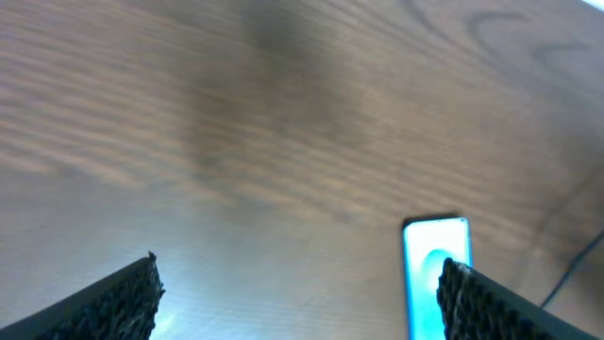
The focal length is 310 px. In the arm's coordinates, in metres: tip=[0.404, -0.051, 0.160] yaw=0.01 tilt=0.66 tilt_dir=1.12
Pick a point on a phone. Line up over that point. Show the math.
Phone: pixel (437, 232)
Going straight down, the gripper lands at: (236, 234)
Error right in the picture ≈ 0.193 m
Error up in the picture ≈ -0.001 m
Picture right, in the arm's axes = (cos(yaw), sin(yaw)) = (cos(0.01), sin(0.01)) = (1.000, 0.010)
Picture up, in the arm's axes = (-sin(yaw), cos(yaw)) = (-0.010, 1.000)
Move = error right * picture right + error up * picture up = 0.193 * (1.000, 0.010) + (-0.001) * (-0.010, 1.000) = (0.193, 0.001) m
Target = tip + move = (0.404, -0.051) + (0.193, 0.001) = (0.597, -0.050) m
Distance to move = sqrt(0.193^2 + 0.001^2) = 0.193 m
Already lined up (within 0.02 m)? 0.193 >= 0.02, so no
